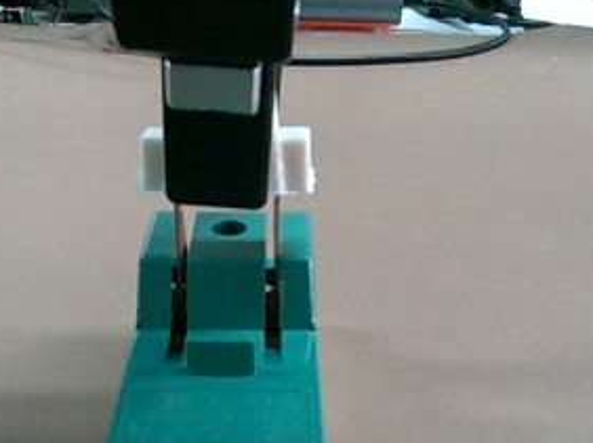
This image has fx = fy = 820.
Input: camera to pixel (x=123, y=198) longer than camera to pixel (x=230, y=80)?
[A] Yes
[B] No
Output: A
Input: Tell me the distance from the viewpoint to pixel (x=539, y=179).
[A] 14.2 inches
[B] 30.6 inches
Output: A
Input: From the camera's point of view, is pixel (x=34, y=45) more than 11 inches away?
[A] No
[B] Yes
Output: B
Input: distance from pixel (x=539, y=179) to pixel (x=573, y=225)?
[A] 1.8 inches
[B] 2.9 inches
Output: A
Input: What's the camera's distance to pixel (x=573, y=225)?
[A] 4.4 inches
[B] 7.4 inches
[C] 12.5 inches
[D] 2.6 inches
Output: C
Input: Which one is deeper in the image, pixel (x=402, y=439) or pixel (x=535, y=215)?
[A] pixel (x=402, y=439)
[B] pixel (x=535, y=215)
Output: B
